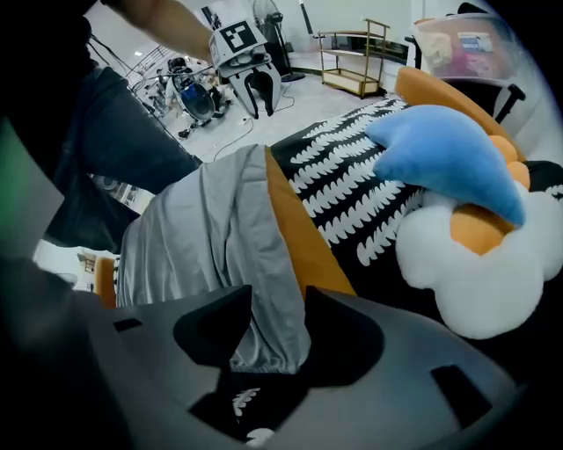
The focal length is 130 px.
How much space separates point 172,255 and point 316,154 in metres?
0.34

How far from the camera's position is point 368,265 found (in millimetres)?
189

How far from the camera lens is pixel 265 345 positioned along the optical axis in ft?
0.36

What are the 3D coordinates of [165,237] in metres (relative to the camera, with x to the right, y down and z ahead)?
(-0.168, 0.020, 0.155)

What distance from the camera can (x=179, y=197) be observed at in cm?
19.6

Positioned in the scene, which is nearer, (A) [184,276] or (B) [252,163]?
(A) [184,276]

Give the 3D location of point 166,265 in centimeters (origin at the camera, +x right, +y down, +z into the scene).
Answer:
(-15.6, 5.7, 14.2)

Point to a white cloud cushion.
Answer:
(456,263)

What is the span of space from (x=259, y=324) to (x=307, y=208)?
0.21m

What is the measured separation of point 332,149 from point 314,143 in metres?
0.05

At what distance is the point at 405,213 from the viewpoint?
0.18m

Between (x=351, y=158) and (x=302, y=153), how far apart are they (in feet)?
0.39

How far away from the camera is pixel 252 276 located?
135 mm

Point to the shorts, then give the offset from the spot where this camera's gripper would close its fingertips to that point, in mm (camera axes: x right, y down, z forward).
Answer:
(211,229), offset (-83, -46, 50)

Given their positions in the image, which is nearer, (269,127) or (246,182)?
(246,182)

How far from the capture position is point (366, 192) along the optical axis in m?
0.22

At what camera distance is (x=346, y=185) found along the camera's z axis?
9.49 inches

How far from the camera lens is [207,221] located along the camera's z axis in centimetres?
16.1

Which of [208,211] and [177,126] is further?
[177,126]
